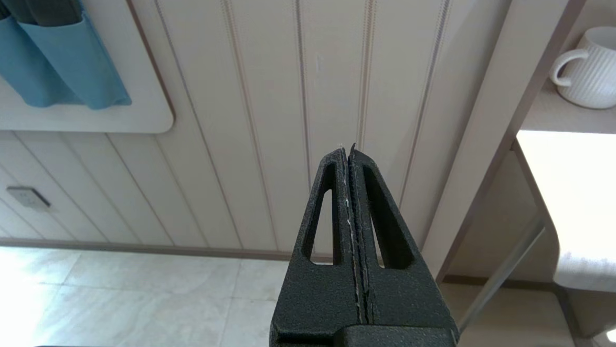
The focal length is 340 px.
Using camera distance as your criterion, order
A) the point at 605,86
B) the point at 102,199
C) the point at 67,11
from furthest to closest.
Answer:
the point at 102,199 > the point at 67,11 > the point at 605,86

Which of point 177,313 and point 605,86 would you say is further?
point 177,313

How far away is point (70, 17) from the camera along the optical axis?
0.576 meters

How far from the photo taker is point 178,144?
82.9 cm

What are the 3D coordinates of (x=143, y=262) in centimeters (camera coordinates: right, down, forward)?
(-55.8, 30.3, 117.9)

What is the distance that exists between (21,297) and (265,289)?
2.664 feet

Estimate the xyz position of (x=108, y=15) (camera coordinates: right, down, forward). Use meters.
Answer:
(-0.343, -0.272, 0.596)

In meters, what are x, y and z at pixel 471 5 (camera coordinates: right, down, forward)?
(0.265, -0.272, 0.542)

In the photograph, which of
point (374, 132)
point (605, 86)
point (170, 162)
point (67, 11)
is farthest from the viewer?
point (170, 162)

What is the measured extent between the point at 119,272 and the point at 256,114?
0.810 metres

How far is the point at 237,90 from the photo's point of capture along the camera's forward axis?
0.703m

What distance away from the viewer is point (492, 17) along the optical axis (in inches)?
21.69

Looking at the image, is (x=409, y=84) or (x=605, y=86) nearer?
(x=605, y=86)

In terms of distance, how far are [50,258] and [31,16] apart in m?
0.980

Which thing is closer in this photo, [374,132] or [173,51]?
[173,51]

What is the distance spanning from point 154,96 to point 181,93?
5.5 centimetres

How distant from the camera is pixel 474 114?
2.090ft

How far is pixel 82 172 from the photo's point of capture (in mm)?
935

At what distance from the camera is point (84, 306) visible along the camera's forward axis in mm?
1101

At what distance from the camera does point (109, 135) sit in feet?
2.706

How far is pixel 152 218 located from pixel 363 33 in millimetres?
835

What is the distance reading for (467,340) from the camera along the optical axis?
0.984m

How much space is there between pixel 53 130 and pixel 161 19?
42.6 centimetres
